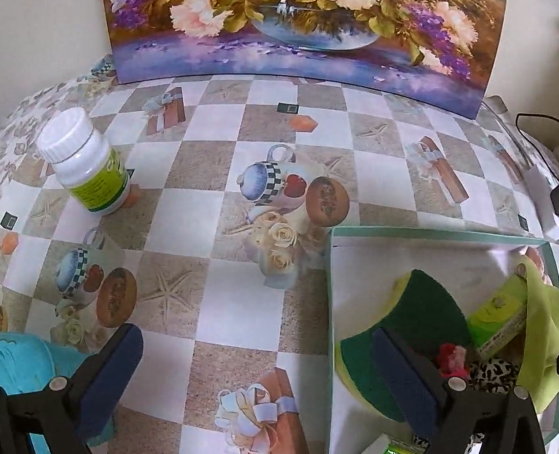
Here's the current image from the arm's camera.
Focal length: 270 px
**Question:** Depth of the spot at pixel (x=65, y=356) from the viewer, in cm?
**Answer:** approx. 11 cm

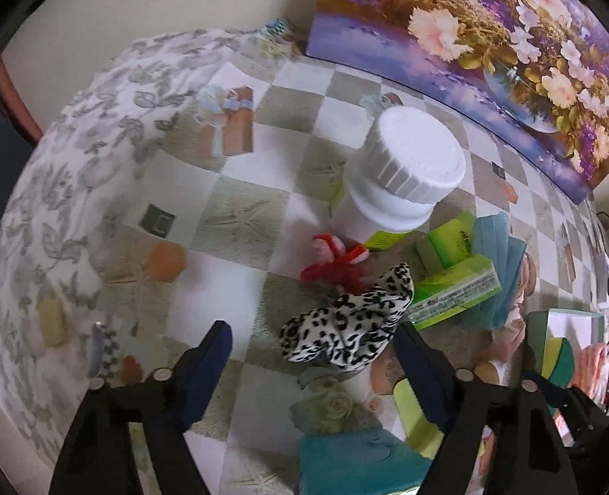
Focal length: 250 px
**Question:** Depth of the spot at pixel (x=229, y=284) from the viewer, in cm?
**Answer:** approx. 17 cm

